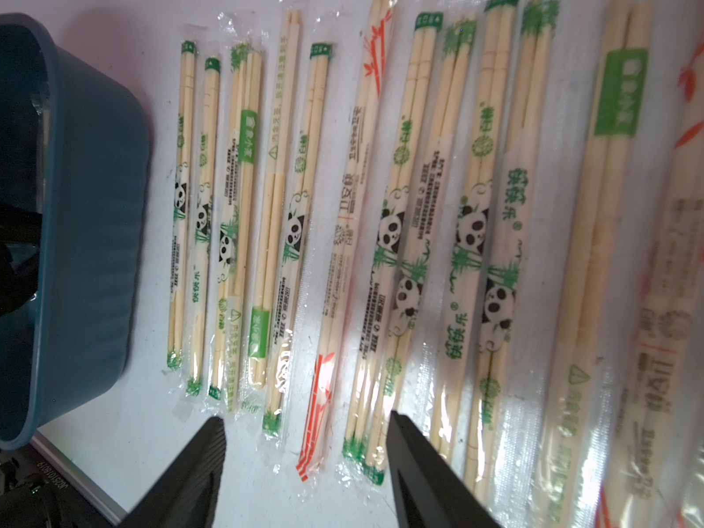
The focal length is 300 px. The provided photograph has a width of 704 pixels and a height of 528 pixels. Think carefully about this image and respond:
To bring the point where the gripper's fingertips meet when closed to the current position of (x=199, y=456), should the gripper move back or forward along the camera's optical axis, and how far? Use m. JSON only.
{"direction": "back", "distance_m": 0.024}

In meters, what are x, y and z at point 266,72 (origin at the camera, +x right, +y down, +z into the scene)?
(-0.050, -0.103, 0.166)

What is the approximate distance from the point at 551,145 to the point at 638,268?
0.052 m

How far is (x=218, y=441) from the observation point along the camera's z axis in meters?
0.083

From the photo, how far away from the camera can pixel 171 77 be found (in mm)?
189

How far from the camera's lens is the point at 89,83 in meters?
0.148

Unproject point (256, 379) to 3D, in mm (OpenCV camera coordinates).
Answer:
(-59, 65, 174)

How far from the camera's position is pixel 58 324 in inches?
5.87

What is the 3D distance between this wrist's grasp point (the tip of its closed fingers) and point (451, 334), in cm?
7.4

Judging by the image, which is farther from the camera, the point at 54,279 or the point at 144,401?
the point at 144,401

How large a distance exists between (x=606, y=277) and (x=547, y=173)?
0.139 ft

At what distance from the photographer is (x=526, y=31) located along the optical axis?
0.423ft

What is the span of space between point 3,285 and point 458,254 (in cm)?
25.1

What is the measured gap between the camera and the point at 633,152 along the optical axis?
0.398ft

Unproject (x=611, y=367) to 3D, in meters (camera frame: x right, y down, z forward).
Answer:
(0.096, 0.036, 0.127)

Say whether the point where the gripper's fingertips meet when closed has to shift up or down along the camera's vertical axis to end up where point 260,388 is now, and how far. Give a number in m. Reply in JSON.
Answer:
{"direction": "down", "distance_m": 0.020}

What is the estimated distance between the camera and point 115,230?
174mm

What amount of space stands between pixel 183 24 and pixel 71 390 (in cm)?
23.4

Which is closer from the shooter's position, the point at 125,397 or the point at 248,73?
the point at 248,73

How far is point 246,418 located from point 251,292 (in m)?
0.074

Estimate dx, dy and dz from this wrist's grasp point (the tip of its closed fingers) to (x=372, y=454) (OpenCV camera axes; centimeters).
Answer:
(2.1, 4.0, 5.9)

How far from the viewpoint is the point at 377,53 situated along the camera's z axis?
0.144m

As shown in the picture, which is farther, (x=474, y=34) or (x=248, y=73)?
(x=248, y=73)

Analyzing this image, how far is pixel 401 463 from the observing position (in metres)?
0.086

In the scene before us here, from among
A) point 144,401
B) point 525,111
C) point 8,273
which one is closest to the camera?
point 525,111

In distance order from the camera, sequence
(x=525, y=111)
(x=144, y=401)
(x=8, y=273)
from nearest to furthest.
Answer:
(x=525, y=111)
(x=8, y=273)
(x=144, y=401)
